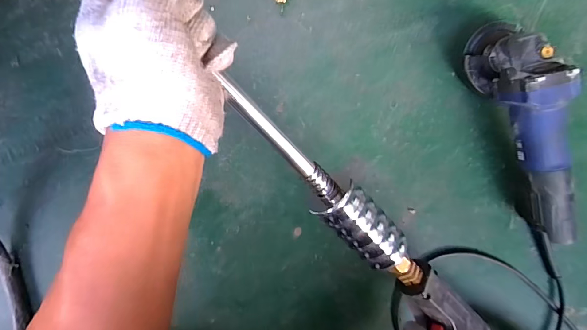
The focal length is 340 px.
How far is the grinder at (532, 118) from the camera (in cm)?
45.1
